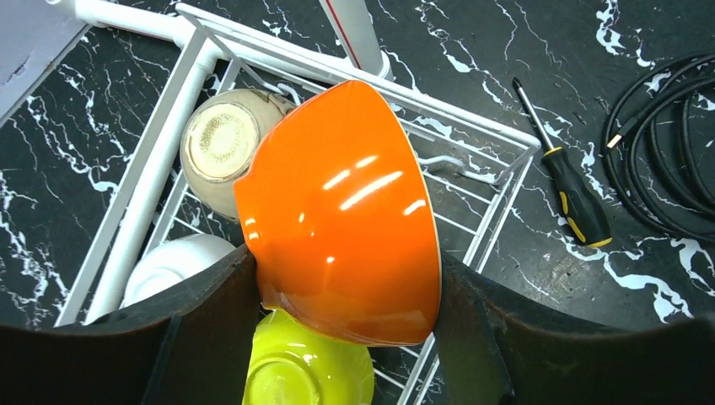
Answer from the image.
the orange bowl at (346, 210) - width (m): 0.062
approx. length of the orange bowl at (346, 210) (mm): 90
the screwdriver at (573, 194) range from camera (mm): 286
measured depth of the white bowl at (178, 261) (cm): 28.3
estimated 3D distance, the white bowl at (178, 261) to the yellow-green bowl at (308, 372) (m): 0.132
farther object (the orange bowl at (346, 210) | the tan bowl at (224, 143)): tan bowl
